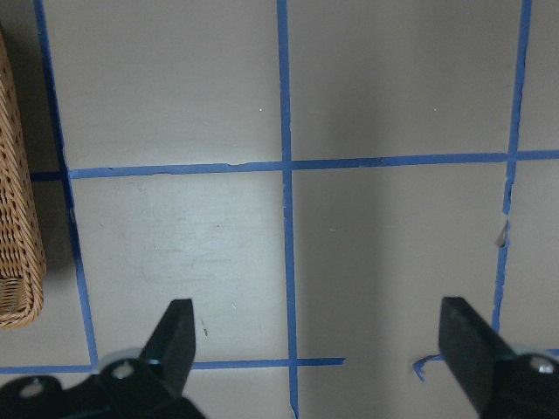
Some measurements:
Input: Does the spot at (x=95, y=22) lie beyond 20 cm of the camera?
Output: Yes
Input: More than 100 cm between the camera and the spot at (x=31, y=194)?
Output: No
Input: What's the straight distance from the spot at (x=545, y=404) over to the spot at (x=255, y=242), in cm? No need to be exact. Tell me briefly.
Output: About 39 cm.
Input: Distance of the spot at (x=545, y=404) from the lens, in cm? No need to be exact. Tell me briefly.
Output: Roughly 8 cm.
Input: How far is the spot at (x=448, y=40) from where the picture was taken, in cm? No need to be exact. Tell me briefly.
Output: About 41 cm.
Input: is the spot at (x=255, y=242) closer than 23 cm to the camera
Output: No
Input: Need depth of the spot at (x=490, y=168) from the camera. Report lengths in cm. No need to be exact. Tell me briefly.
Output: 44 cm from the camera.
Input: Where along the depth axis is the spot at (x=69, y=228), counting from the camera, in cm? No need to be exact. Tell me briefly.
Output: The spot at (x=69, y=228) sits about 46 cm away.
